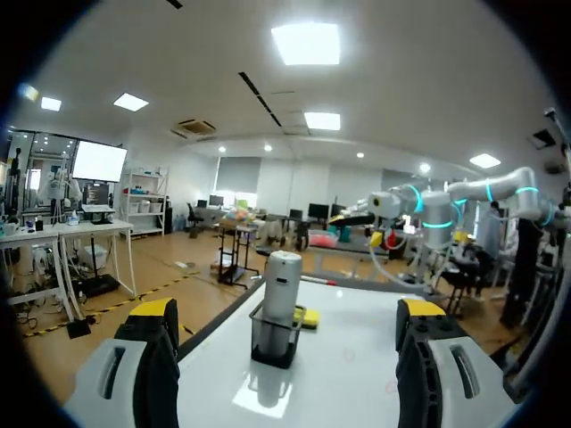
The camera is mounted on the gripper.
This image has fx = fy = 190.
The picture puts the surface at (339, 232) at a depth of 1.89 m.
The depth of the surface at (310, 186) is 4.76 m.
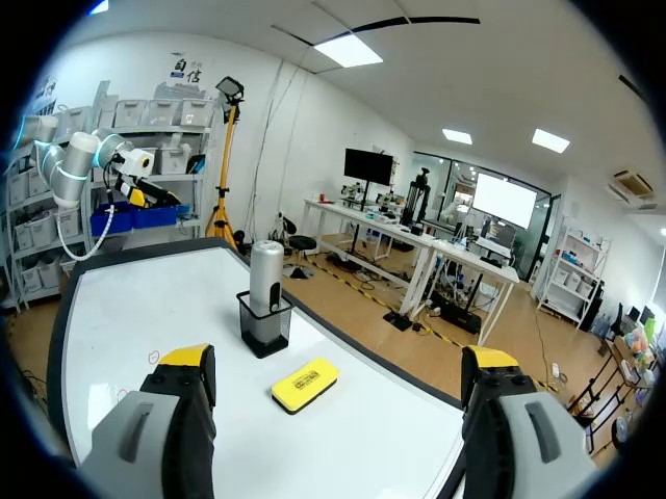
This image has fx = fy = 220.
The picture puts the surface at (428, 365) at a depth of 1.37 m.
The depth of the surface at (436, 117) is 3.13 m.
